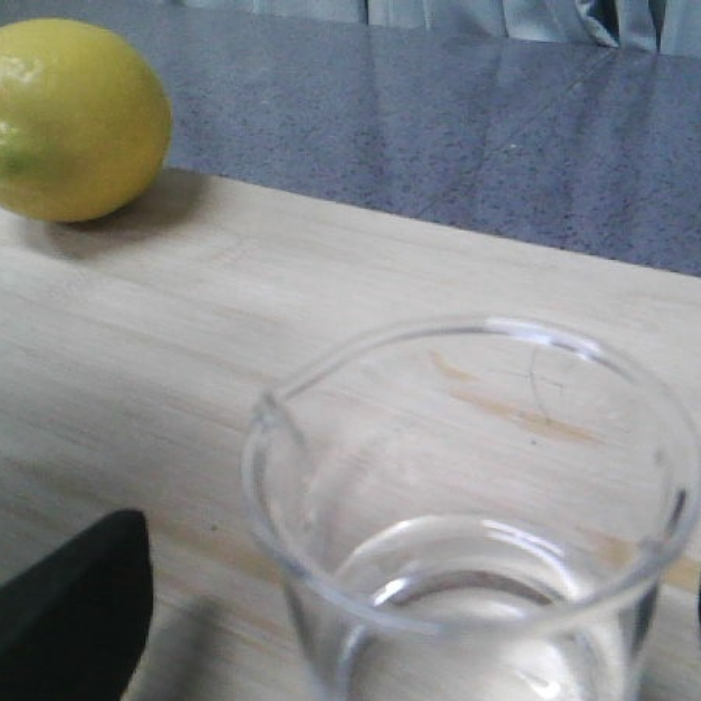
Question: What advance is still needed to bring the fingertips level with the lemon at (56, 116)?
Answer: Along the tool axis, the lemon at (56, 116) sits beyond the tool tip by 6 in.

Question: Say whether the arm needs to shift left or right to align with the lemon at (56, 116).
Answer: To grasp the lemon at (56, 116), the jaws have to slide left.

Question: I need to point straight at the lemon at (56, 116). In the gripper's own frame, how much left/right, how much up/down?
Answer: The alignment correction needed for the lemon at (56, 116) in gripper coordinates is 5 in left and 2 in up.

